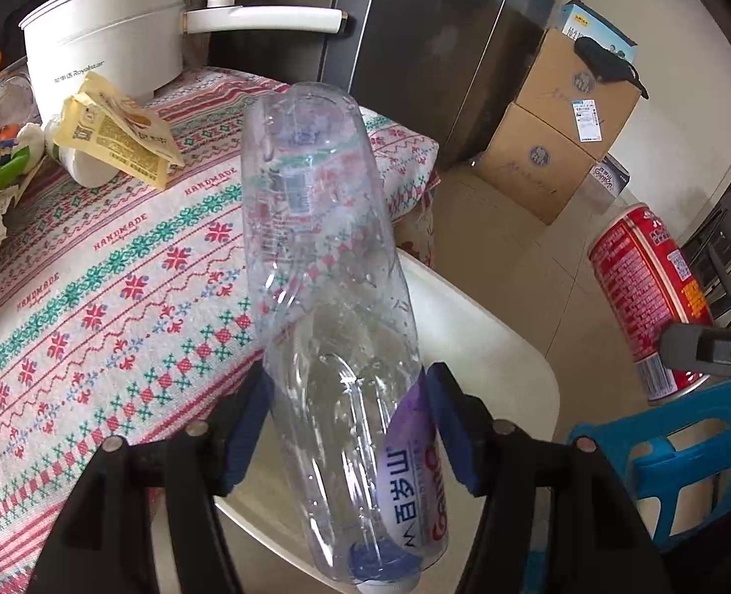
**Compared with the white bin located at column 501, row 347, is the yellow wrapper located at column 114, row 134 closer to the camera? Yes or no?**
yes

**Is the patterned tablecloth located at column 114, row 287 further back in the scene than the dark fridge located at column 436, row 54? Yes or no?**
no

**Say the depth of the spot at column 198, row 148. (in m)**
0.195

